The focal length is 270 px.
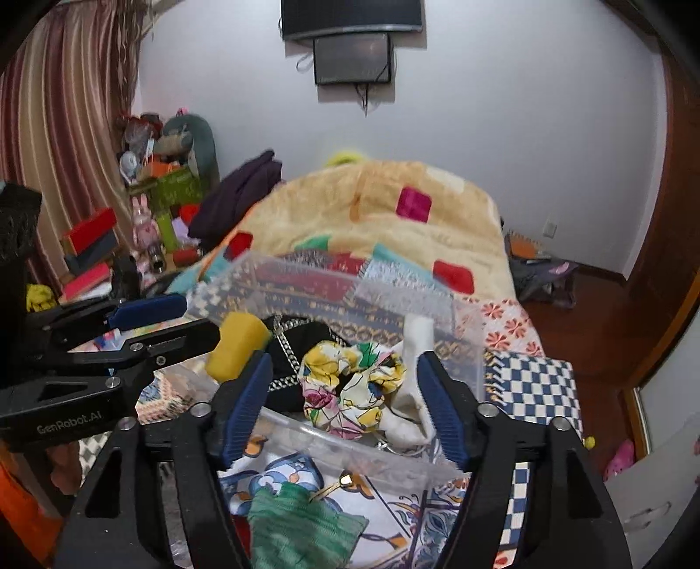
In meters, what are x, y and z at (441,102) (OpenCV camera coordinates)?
(0.508, -0.959, 1.070)

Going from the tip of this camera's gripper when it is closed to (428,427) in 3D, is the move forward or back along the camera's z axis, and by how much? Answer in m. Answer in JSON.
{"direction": "forward", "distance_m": 0.034}

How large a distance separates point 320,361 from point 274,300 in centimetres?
14.4

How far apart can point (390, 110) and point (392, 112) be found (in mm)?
15

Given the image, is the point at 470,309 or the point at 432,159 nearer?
the point at 470,309

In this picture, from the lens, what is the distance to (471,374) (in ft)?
0.61

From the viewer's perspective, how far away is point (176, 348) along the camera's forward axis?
0.11 metres

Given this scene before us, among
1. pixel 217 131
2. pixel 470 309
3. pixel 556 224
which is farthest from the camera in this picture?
pixel 217 131

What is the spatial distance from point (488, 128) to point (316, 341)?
1.46 m

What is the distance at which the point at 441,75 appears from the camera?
3.183ft

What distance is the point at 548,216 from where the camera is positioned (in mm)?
1236

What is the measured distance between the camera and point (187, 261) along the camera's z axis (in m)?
0.84

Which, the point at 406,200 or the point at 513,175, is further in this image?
the point at 513,175

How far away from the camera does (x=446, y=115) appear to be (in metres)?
1.10

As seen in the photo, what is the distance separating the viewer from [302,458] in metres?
0.19

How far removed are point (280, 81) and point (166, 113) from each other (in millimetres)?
980

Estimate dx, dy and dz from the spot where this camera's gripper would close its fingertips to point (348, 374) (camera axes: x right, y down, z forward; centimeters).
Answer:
(0.4, 3.3, 8.8)

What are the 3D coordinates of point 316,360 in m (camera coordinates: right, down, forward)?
(-0.021, 0.057, 0.215)

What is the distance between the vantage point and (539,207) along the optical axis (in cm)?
123.0

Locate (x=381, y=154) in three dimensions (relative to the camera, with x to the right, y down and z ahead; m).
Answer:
(0.216, -0.745, 1.340)

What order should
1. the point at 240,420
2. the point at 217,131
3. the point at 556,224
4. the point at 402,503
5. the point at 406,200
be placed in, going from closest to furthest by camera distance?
the point at 240,420 < the point at 402,503 < the point at 406,200 < the point at 556,224 < the point at 217,131

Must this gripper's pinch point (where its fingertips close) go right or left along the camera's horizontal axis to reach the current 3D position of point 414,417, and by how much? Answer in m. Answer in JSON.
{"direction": "right", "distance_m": 0.051}

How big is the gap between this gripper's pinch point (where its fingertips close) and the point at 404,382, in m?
0.08

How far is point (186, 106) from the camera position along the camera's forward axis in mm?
1317

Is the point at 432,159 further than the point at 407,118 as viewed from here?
Yes

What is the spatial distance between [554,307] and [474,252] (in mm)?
994

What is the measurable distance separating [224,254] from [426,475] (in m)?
0.67
